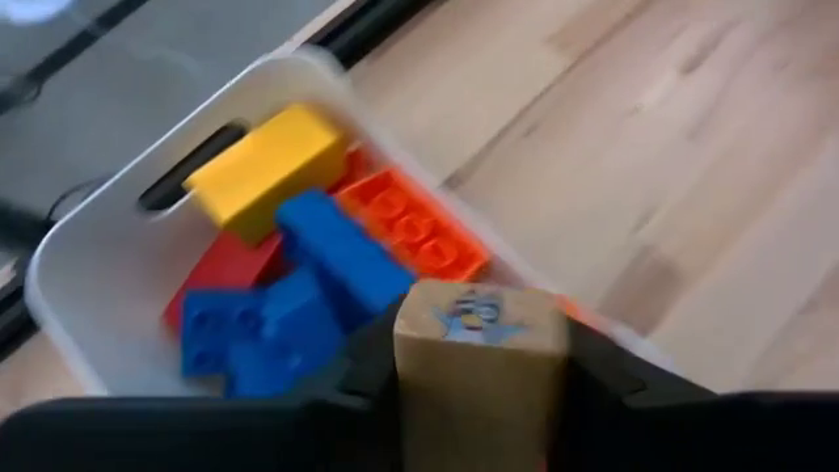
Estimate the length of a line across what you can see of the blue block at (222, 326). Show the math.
Real span ≈ 3.2 cm
Edge pixels: (222, 290), (222, 371)
Span in pixels = 371 − 290 = 81 px
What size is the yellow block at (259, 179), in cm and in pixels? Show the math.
Real span ≈ 6.3 cm
Edge pixels: (212, 218), (330, 124)
Span in pixels = √((330 − 212)² + (218 − 124)²) = 151 px
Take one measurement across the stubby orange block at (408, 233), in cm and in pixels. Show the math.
Real span ≈ 2.8 cm
Edge pixels: (392, 252), (436, 204)
Span in pixels = √((436 − 392)² + (252 − 204)²) = 65 px
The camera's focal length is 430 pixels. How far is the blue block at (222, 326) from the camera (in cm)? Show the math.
Distance = focal length × real span ÷ span in pixels = 430 × 3.2 ÷ 81 = 17.0 cm
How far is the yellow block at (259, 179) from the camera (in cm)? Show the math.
Distance = focal length × real span ÷ span in pixels = 430 × 6.3 ÷ 151 = 17.9 cm
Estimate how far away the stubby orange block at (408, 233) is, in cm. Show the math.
Distance = focal length × real span ÷ span in pixels = 430 × 2.8 ÷ 65 = 18.5 cm
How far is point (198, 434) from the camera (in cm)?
3.6
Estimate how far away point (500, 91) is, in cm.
25.4
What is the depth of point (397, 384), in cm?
7.4
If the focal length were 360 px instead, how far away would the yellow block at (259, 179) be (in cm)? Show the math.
Distance = focal length × real span ÷ span in pixels = 360 × 6.3 ÷ 151 = 15.0 cm
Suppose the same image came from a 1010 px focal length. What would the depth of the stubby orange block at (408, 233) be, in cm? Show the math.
Distance = focal length × real span ÷ span in pixels = 1010 × 2.8 ÷ 65 = 43.5 cm
